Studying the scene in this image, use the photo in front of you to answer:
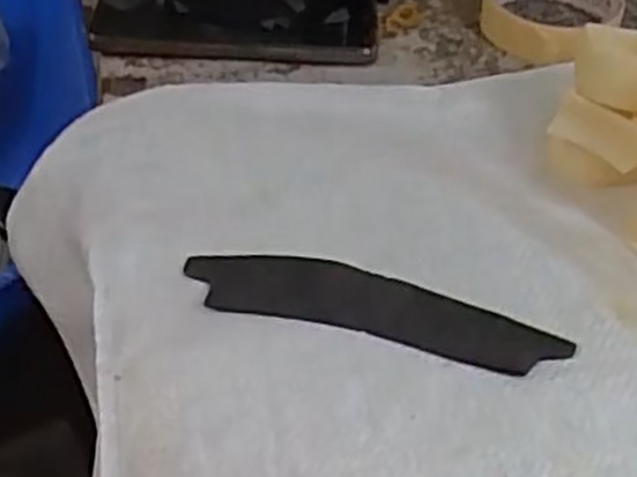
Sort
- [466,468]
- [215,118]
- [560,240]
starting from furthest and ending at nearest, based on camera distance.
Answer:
[215,118], [560,240], [466,468]

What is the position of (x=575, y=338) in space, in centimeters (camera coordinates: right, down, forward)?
(9.9, 3.9, 34.0)

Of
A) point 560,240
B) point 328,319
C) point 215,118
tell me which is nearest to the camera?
point 328,319

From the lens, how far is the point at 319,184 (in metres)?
0.416

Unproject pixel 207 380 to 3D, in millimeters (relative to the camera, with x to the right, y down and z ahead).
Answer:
(-41, 53, 341)

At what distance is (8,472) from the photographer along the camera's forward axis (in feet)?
3.507

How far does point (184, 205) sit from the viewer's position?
409mm

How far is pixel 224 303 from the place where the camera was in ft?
1.189

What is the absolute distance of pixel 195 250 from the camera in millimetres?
381

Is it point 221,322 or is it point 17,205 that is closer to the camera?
point 221,322

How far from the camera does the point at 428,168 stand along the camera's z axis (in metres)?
0.432

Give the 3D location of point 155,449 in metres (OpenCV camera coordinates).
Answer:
(-0.057, 0.075, 0.323)

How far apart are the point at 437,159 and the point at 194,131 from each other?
4.69 inches

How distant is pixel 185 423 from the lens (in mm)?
330

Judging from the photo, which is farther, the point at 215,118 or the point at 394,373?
the point at 215,118

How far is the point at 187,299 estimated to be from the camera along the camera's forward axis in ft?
1.203

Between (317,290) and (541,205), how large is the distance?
0.406ft

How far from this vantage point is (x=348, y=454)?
31.7 centimetres

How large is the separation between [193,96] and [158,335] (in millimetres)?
141

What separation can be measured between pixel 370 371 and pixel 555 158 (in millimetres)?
159

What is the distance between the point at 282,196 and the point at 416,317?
3.55 inches

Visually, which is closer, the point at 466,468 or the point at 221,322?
the point at 466,468

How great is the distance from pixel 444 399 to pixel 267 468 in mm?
70
